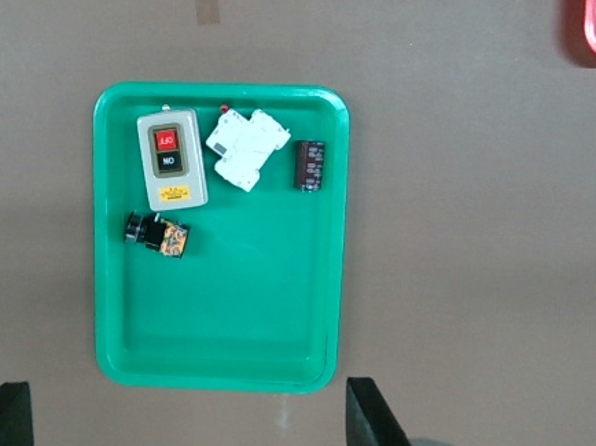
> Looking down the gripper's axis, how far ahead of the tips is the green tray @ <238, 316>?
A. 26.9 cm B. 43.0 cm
B
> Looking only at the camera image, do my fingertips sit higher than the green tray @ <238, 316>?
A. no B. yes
A
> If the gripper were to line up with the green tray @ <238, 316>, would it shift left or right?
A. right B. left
A
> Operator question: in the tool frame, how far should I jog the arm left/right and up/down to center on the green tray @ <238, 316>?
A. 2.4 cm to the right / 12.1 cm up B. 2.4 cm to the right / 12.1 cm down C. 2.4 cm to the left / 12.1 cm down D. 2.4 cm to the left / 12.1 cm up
B
